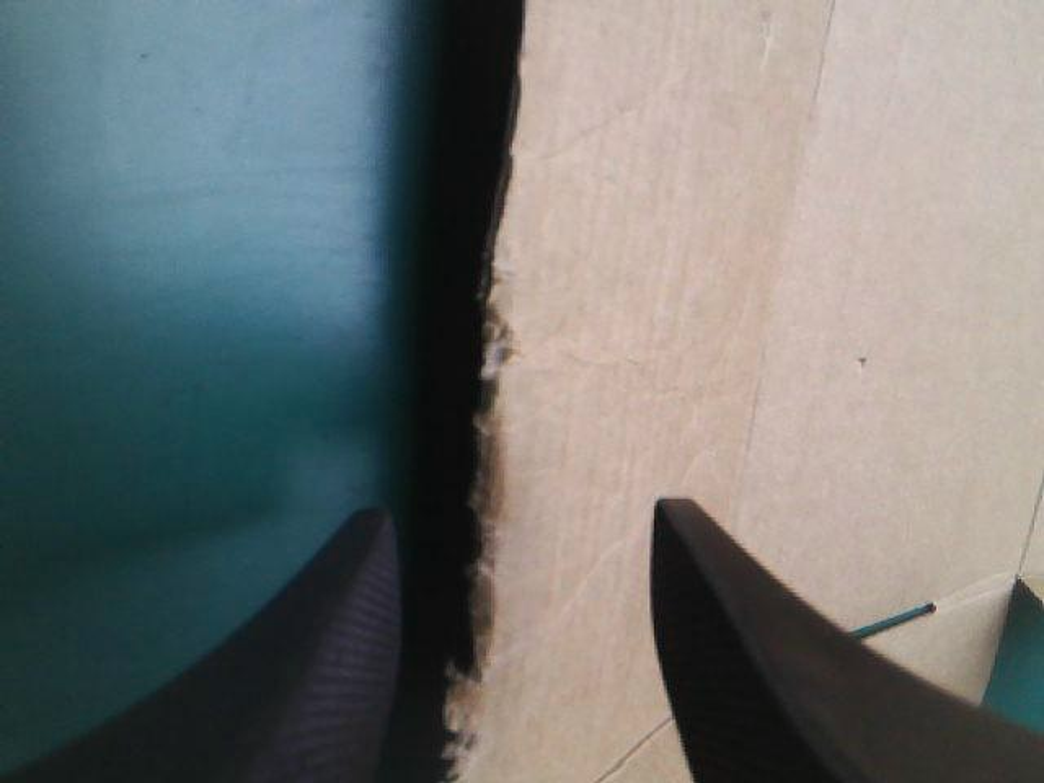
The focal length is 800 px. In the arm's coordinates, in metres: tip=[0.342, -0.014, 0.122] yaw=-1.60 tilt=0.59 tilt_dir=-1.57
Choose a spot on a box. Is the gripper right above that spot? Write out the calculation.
Box: pixel (685, 327)
Going straight down, the gripper lands at: (406, 464)
Offset right in the image ≈ 0.065 m
Offset up in the image ≈ 0.016 m
Image right, in the arm's axes = (cos(yaw), sin(yaw)) = (cos(-1.60), sin(-1.60)) = (-0.029, -1.000)
Image up, in the arm's axes = (-sin(yaw), cos(yaw)) = (1.000, -0.029)
Move = offset right × image right + offset up × image up = 0.065 × (-0.029, -1.000) + 0.016 × (1.000, -0.029) = (0.014, -0.065) m
Goal = tip + move = (0.342, -0.014) + (0.014, -0.065) = (0.356, -0.079) m
Distance to move = √(0.014² + (-0.065)²) = 0.066 m
Lined up (within 0.02 m)? 0.066 ≥ 0.02, so no
